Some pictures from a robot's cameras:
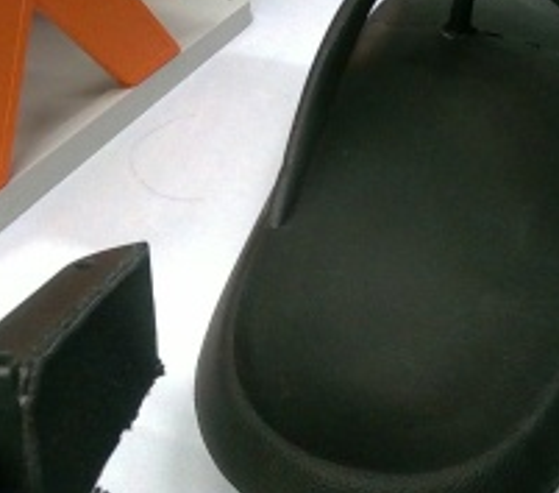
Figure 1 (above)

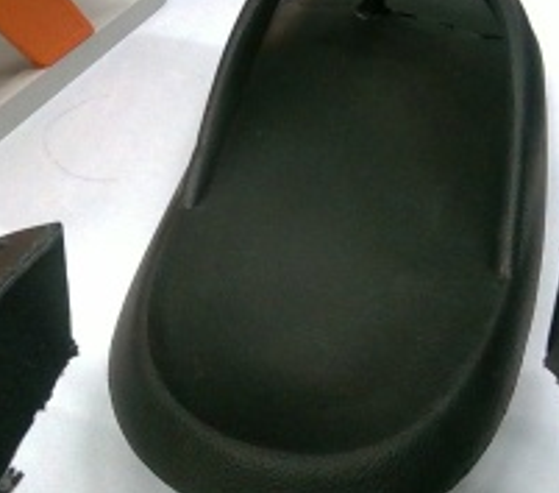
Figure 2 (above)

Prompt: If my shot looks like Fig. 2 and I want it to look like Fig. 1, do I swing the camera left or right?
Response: left

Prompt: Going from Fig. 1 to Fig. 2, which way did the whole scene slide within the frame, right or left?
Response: left

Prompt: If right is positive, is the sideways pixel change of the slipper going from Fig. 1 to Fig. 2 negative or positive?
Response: negative

